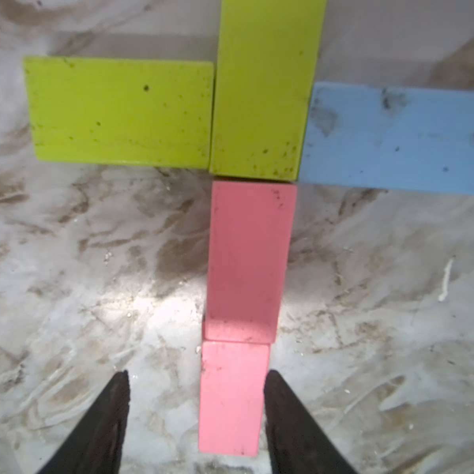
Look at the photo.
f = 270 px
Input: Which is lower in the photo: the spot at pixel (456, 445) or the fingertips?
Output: the spot at pixel (456, 445)
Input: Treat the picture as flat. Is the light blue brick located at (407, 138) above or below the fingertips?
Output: above
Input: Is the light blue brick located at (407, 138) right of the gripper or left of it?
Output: right
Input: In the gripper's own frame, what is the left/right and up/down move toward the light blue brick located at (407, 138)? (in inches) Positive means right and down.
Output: (2.6, -3.0)
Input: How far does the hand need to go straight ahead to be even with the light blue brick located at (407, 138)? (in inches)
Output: 1.0
